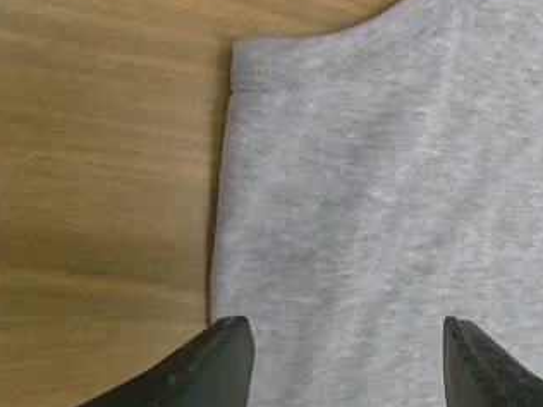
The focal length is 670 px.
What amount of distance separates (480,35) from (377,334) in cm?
11.8

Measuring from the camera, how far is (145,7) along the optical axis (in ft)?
0.674

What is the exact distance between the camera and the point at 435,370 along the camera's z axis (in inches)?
10.09

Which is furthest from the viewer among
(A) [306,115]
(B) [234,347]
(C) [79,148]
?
(A) [306,115]

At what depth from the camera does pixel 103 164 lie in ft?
0.674

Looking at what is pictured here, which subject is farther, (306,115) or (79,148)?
(306,115)

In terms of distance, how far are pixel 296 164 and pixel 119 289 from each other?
6.9cm

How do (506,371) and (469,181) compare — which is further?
(469,181)

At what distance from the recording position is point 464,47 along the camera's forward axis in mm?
247

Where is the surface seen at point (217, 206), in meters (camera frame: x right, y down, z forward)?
(-0.017, 0.001, 0.218)

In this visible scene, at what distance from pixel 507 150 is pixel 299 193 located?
9.1 centimetres

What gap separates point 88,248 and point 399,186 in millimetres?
108

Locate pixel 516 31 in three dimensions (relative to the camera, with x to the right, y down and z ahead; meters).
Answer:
(0.095, -0.067, 0.255)

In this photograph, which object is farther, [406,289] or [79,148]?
[406,289]

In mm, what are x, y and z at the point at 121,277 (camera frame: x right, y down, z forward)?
(-45, 23, 210)

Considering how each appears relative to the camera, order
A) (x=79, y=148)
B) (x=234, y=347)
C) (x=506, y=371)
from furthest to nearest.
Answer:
(x=79, y=148), (x=234, y=347), (x=506, y=371)

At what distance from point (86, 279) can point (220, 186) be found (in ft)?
0.160

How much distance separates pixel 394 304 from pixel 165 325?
84mm

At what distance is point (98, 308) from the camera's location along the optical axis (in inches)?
8.19

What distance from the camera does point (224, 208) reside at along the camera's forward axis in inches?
8.63

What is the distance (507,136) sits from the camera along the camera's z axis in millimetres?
258

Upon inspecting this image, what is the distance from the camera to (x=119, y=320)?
21.1 cm

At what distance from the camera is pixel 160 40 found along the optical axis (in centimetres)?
20.8
